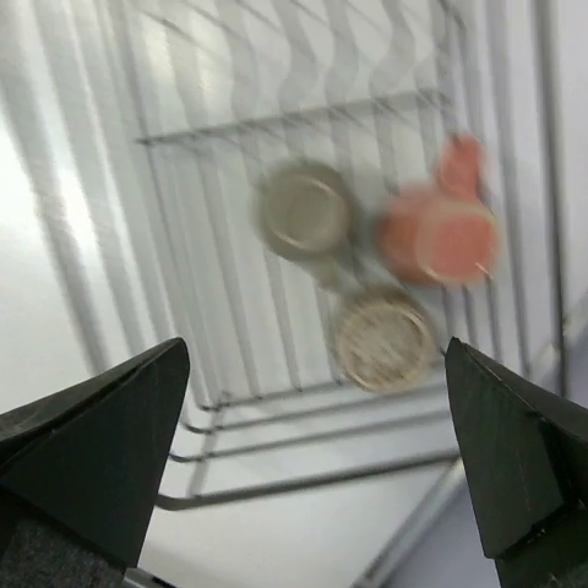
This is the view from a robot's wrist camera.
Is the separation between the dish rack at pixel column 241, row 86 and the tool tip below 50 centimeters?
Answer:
yes
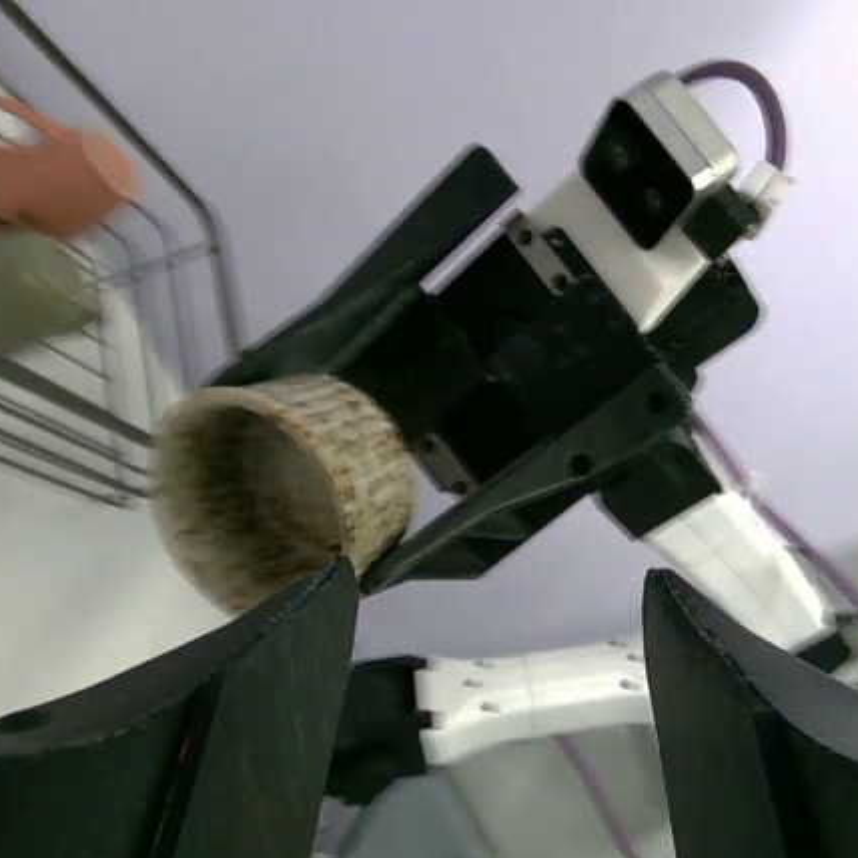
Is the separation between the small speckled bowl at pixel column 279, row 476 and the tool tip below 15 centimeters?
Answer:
yes
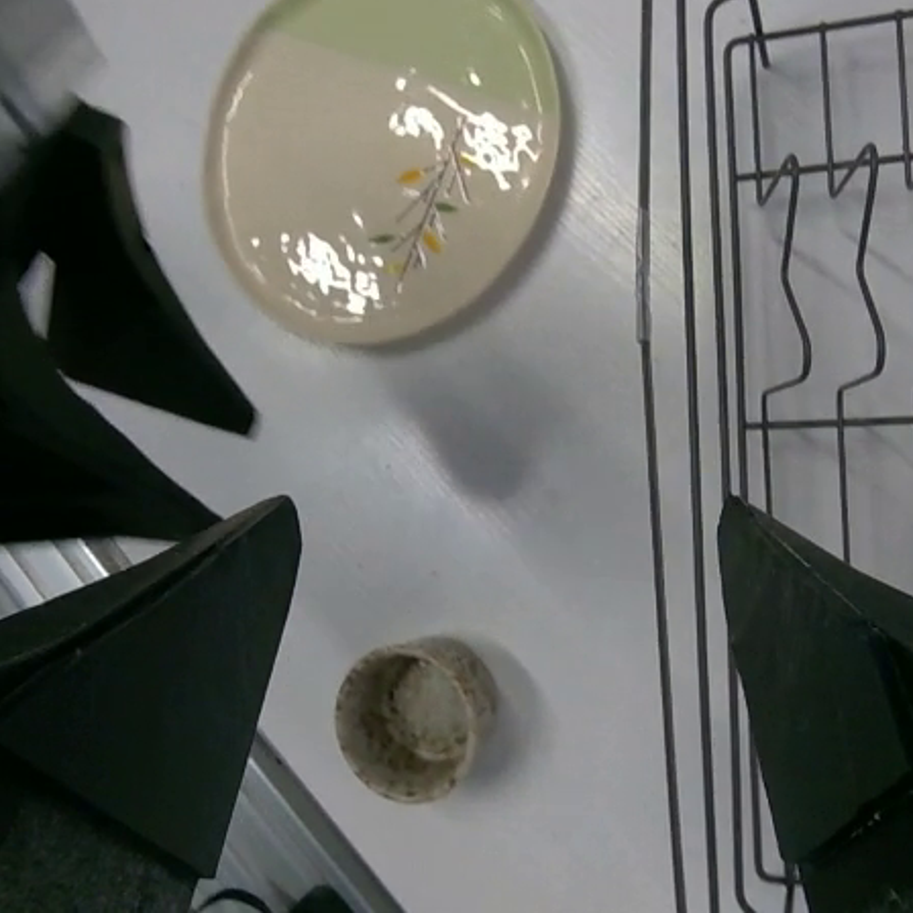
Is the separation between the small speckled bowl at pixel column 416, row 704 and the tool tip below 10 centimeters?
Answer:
no
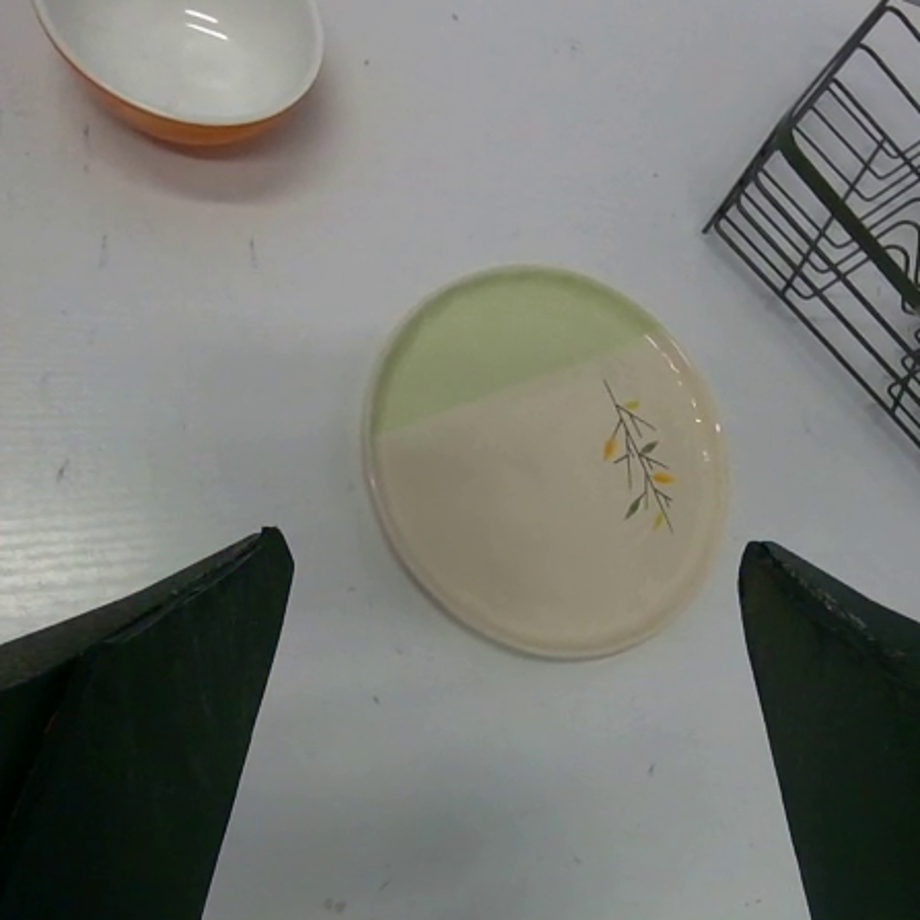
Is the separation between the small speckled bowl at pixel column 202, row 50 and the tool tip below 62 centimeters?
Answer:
yes
